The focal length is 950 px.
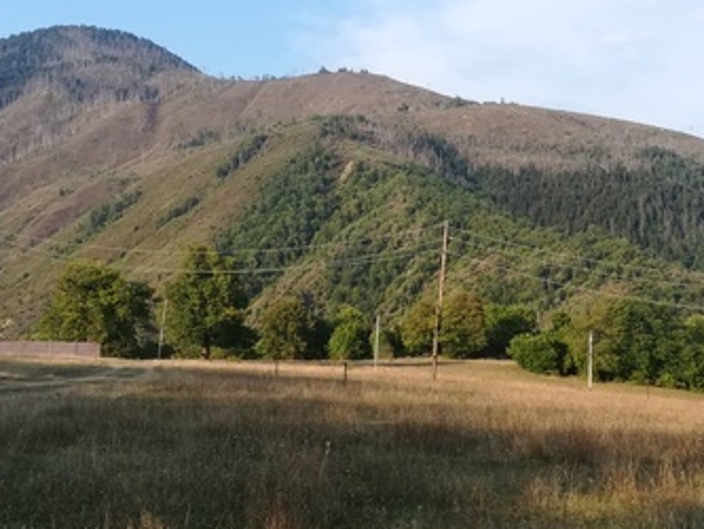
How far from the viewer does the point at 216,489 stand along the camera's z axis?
987 cm

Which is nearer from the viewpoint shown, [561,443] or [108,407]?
[561,443]

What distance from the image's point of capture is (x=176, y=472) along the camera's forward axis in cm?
1079

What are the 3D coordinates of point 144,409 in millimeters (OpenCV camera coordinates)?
(-4150, 2940, 19944)

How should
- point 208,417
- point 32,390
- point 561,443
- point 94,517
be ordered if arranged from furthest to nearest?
point 32,390 > point 208,417 > point 561,443 > point 94,517

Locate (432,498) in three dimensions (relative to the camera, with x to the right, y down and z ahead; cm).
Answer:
(85, 242, 994)

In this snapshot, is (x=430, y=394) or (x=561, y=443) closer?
(x=561, y=443)

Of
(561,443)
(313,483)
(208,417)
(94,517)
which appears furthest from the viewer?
(208,417)

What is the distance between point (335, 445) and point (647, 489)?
17.2ft

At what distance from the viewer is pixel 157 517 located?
327 inches

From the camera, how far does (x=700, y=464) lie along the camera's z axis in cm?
1301

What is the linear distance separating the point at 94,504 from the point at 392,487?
10.0ft

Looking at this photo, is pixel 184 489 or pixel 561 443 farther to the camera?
pixel 561 443

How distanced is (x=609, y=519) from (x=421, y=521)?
183 centimetres

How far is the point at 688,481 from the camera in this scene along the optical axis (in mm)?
11331

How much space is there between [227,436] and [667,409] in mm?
19672

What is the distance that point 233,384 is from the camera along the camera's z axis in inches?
1278

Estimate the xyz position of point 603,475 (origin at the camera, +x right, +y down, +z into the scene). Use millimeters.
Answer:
(3169, 2653, 11840)

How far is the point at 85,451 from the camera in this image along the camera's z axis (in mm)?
12783

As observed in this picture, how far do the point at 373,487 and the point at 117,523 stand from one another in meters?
3.12

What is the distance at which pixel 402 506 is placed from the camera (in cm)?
963

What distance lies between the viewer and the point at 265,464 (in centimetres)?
1166

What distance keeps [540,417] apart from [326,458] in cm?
1012
